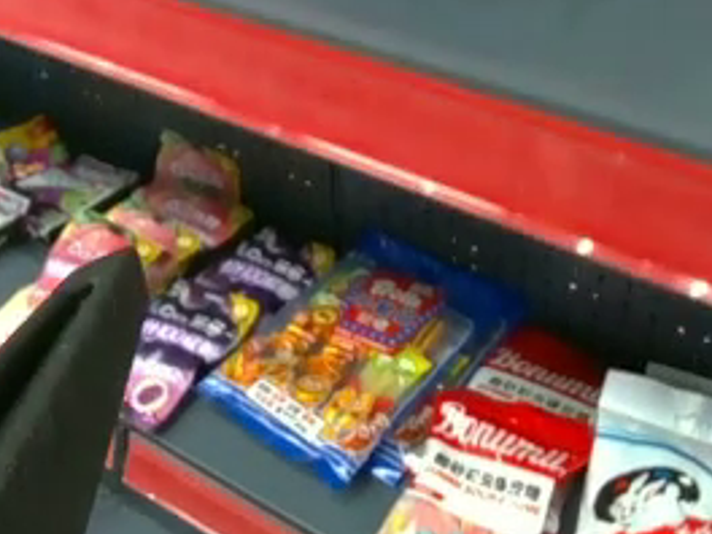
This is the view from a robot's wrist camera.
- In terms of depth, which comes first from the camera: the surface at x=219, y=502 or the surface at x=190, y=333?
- the surface at x=219, y=502
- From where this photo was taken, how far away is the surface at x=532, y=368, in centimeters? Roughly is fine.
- 74 centimetres
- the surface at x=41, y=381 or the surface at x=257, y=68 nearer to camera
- the surface at x=41, y=381
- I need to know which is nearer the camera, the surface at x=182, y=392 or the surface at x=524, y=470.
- the surface at x=524, y=470
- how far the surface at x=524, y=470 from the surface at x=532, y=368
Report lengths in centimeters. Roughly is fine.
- 13 centimetres
